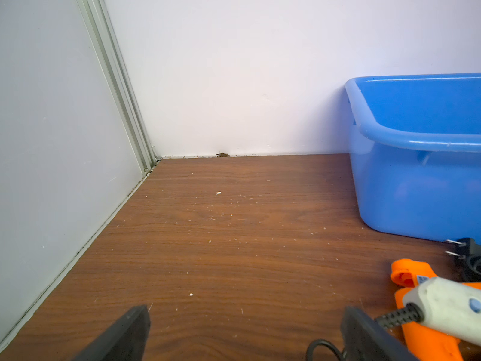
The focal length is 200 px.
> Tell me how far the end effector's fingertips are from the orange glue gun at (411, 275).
18.8 centimetres
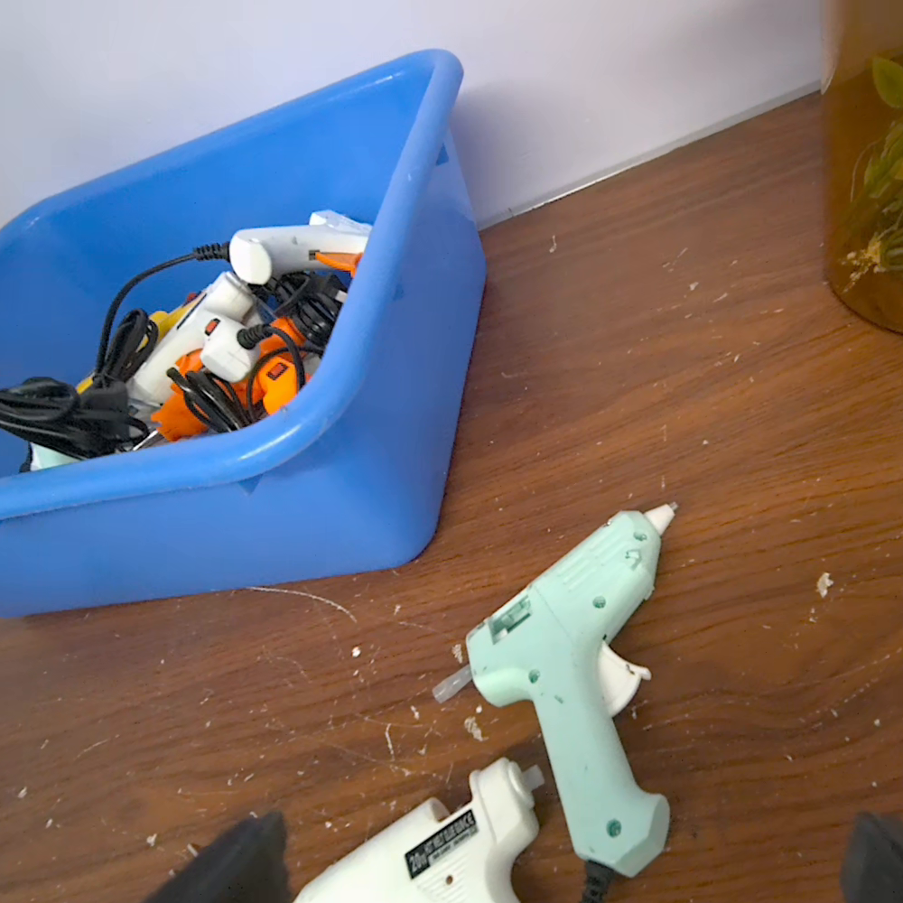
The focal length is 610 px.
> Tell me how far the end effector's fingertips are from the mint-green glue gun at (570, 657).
15.2 centimetres
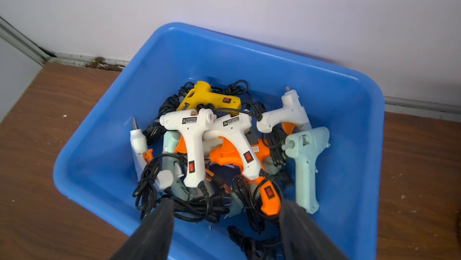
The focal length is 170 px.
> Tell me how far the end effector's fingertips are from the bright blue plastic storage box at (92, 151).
27.2 centimetres
